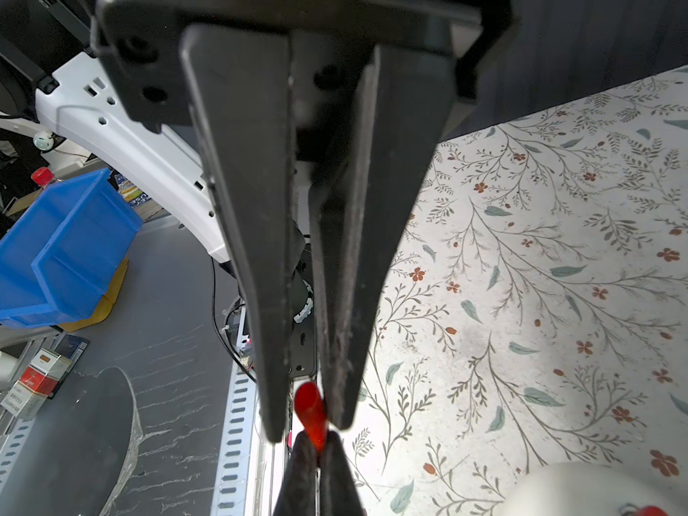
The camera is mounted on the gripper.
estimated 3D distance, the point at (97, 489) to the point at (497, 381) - 18.8 inches
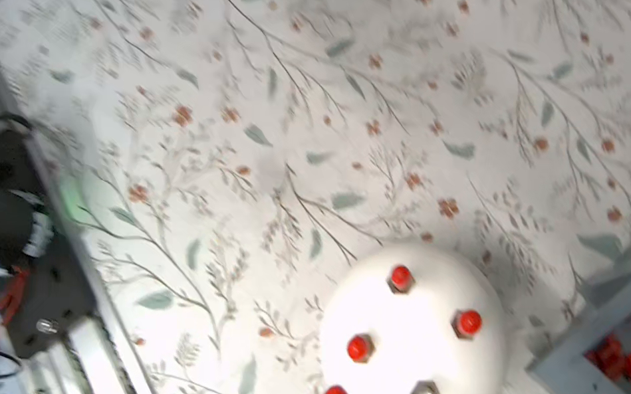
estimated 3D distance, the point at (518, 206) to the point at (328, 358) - 7.7 inches
